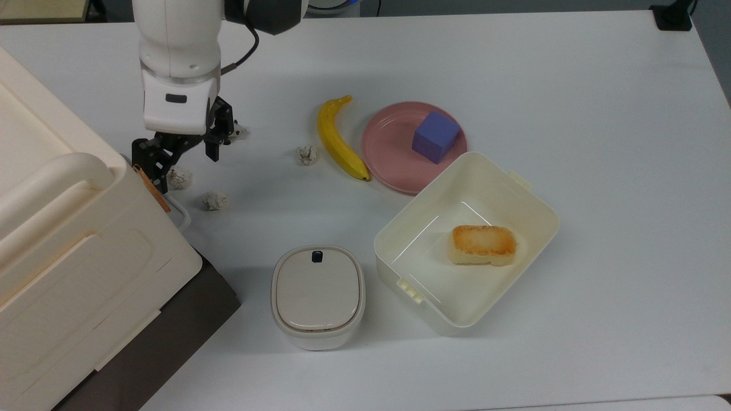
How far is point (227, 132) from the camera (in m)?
0.739
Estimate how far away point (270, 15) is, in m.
0.573
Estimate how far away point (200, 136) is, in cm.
67.9
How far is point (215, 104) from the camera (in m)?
0.698
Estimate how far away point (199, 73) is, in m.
0.557
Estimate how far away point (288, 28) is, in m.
0.605
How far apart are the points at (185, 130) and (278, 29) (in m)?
0.163
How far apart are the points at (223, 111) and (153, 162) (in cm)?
11.7
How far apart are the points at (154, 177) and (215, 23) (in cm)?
25.0
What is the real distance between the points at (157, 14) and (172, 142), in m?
0.201
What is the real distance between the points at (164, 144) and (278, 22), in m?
0.213
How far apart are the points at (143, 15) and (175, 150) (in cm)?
20.6
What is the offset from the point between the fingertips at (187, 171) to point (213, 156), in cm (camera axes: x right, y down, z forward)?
3.3, -2.3, 1.7
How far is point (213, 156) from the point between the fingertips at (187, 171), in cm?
4.4
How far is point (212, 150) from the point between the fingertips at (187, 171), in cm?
4.6
